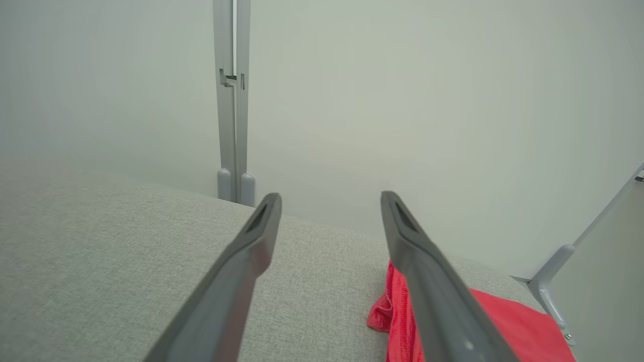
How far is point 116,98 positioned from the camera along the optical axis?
0.634 m

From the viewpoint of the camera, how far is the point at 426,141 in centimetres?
58.1

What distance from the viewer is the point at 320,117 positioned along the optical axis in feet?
1.932

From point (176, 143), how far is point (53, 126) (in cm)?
40.4

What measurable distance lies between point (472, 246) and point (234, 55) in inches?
31.38

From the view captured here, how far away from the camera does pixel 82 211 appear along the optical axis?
0.306 meters

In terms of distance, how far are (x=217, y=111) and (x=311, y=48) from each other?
0.916 feet

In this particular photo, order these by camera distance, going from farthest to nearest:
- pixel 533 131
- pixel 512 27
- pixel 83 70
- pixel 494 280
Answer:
pixel 83 70
pixel 533 131
pixel 512 27
pixel 494 280

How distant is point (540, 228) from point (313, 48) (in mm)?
736

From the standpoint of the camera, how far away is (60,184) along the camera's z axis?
1.134 ft

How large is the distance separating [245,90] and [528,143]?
65.9 centimetres

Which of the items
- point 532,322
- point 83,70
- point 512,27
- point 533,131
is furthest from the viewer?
point 83,70

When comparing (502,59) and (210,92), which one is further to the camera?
(210,92)

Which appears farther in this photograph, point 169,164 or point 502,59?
point 169,164

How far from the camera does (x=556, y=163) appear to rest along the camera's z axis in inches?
22.19

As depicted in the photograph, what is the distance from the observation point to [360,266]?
0.322 metres

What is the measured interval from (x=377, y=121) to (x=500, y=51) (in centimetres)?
27.0

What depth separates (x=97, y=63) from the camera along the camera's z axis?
0.595m

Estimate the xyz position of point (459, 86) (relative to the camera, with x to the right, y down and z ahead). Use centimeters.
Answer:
(28.6, -19.6, 51.6)

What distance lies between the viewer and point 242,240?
0.275 feet

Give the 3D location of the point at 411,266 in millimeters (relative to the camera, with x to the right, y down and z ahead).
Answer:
(29, 28, 79)

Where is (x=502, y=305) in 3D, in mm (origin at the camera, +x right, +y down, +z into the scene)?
(204, 143, 276)
